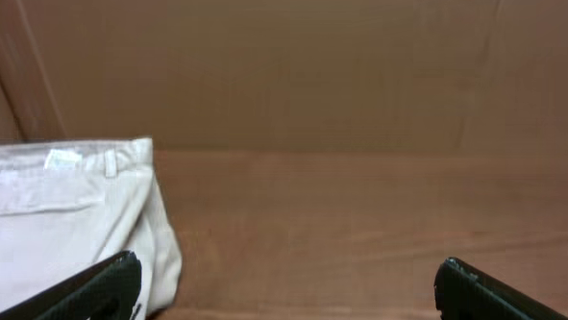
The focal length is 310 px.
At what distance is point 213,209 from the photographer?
0.455m

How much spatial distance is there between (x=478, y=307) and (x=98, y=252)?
0.288 meters

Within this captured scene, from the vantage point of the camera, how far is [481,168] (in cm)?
58.6

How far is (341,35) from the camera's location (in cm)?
54.2

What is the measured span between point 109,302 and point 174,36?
55.1 cm

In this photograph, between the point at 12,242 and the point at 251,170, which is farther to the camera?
the point at 251,170

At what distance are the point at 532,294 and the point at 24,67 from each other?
0.845 meters

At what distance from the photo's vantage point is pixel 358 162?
1.976 feet

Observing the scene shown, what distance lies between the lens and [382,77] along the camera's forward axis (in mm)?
573

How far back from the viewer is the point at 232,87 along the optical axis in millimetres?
587

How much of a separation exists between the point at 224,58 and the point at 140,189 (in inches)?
11.98

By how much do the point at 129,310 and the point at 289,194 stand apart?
1.333ft

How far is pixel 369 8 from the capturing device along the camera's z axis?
1.716ft

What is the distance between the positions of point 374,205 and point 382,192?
0.141 ft

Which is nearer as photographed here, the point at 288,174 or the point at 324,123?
the point at 288,174

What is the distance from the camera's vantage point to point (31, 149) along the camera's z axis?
0.412 metres

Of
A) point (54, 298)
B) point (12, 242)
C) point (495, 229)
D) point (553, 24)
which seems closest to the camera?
point (54, 298)

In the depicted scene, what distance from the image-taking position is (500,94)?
0.586 meters

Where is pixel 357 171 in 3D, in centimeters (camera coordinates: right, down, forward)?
(13.4, 2.1, 56.9)

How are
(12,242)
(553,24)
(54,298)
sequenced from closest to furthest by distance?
1. (54,298)
2. (12,242)
3. (553,24)

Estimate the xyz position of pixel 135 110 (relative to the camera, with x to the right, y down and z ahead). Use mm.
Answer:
(-287, -95, 610)

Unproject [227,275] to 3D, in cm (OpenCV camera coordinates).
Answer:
(-6.2, 12.6, 34.2)

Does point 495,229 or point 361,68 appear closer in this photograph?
point 495,229
